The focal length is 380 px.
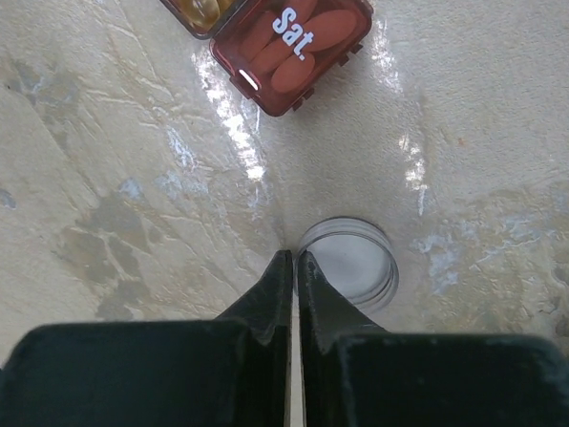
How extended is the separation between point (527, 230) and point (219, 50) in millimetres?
128

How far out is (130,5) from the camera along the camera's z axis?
12.1cm

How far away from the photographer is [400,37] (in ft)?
0.38

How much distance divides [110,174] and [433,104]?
0.400 feet

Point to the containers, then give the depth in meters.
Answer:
(292,42), 0.100 meters

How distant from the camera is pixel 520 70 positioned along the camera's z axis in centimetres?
11.7

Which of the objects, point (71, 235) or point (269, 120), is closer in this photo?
point (269, 120)

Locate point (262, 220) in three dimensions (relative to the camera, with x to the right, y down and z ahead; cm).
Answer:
(-0.9, 0.3, 14.9)

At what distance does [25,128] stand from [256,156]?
8.7 cm

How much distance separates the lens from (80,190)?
15.1 cm

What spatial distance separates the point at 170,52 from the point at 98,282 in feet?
0.34

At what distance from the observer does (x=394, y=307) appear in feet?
0.53

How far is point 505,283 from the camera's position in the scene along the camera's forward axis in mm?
150

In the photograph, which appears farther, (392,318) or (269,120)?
(392,318)

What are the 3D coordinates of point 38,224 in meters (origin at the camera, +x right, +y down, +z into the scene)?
(-0.103, 0.004, 0.160)

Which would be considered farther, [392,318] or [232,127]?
[392,318]

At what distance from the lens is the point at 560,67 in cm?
11.6

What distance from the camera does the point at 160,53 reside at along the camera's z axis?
0.415ft
